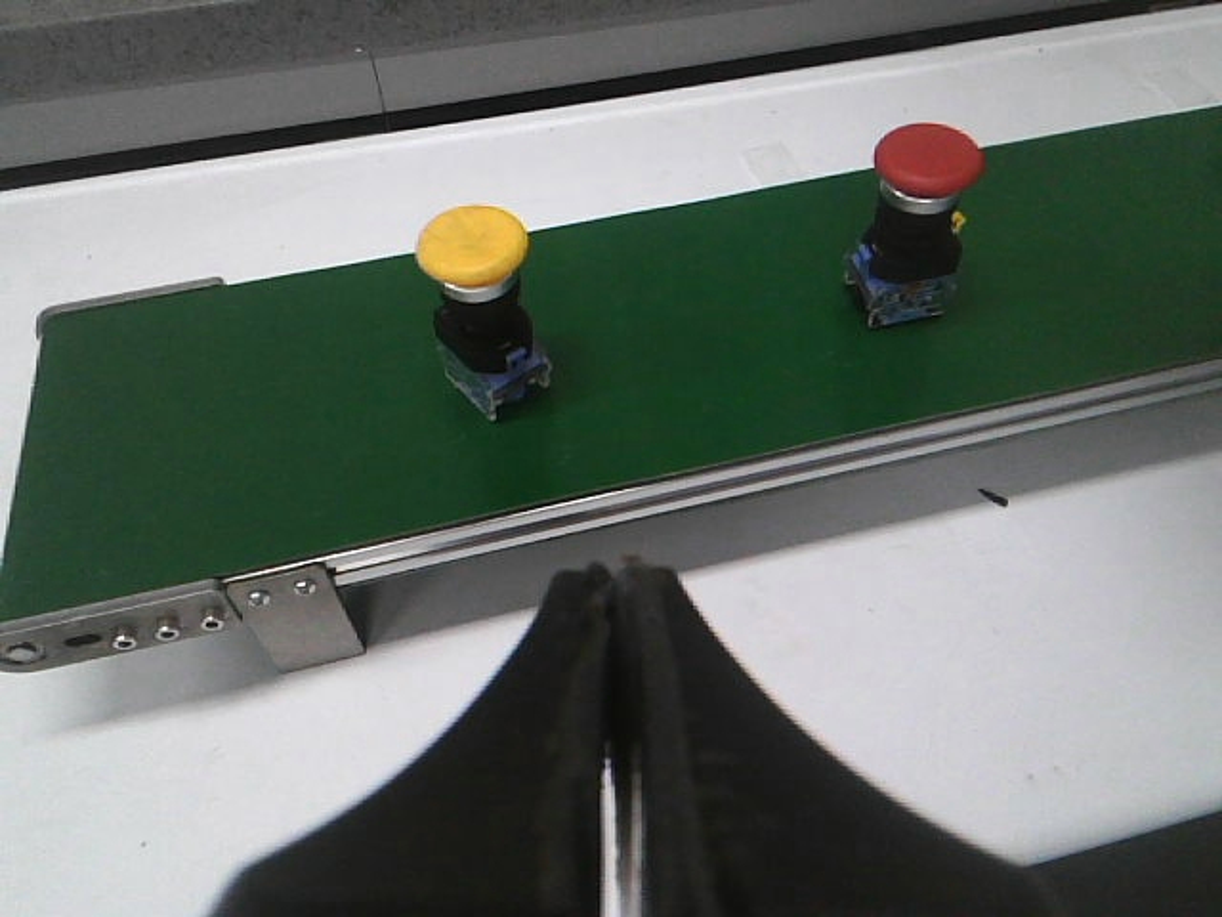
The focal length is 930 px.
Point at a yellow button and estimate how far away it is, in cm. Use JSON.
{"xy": [472, 247], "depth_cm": 30.6}
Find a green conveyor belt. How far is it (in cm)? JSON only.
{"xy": [222, 430], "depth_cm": 36.0}
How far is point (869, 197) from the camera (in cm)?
43.7
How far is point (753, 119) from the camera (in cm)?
59.9
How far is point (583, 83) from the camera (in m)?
0.611
